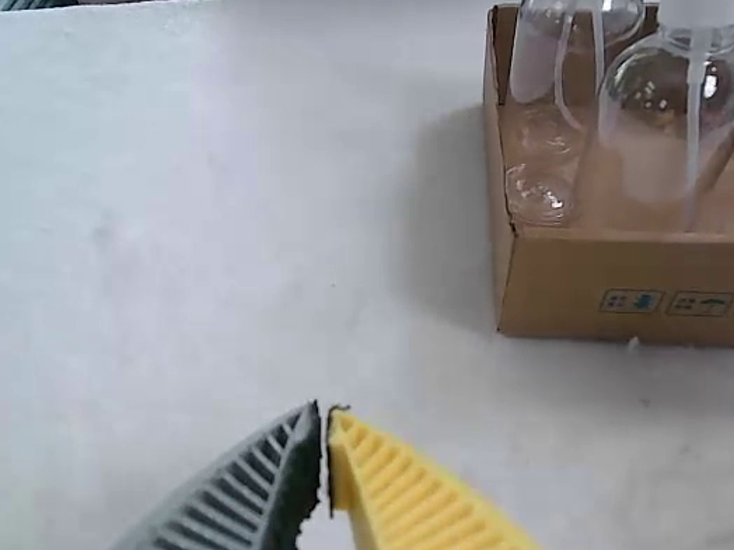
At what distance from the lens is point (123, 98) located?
14.48 inches

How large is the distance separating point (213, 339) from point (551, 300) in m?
0.13

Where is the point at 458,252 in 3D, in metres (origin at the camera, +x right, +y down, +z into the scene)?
(0.039, -0.010, 0.268)

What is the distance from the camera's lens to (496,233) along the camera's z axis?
24.7 cm

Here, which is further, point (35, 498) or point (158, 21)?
point (158, 21)

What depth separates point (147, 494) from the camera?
209 mm

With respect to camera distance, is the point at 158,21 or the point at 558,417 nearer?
the point at 558,417

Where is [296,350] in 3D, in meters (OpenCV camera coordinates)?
(-0.027, 0.029, 0.242)

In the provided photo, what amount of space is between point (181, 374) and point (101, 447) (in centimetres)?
3.7

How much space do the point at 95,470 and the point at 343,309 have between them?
4.15 inches

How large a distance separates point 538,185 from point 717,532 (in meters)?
0.15

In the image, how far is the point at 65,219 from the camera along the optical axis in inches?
11.91

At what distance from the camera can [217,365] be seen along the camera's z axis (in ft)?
0.79

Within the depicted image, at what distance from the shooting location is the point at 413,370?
0.23 meters

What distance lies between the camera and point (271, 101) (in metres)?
0.35

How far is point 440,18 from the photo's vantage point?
0.40 m

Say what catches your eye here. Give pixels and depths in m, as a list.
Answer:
- box (650, 288): 0.208 m

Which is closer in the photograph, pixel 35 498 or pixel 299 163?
pixel 35 498
